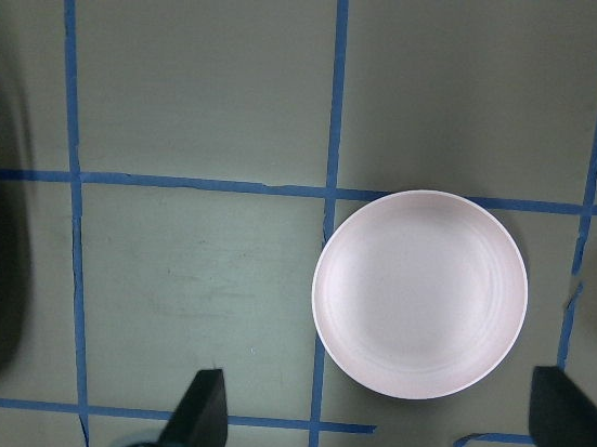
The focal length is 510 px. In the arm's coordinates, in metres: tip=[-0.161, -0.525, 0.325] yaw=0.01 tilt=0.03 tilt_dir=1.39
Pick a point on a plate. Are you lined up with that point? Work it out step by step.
Plate: pixel (419, 284)
Spot straight below the gripper: (358, 240)
Offset right in the picture ≈ 0.059 m
Offset up in the picture ≈ -0.044 m
Picture right, in the arm's axes = (cos(yaw), sin(yaw)) = (cos(0.01), sin(0.01)) = (1.000, 0.010)
Picture up, in the arm's axes = (-sin(yaw), cos(yaw)) = (-0.010, 1.000)
Move = offset right × picture right + offset up × picture up = 0.059 × (1.000, 0.010) + (-0.044) × (-0.010, 1.000) = (0.059, -0.043) m
Goal = tip + move = (-0.161, -0.525) + (0.059, -0.043) = (-0.102, -0.568) m
Distance to move = √(0.059² + (-0.043)²) = 0.073 m
Lined up (within 0.02 m)? 0.073 ≥ 0.02, so no
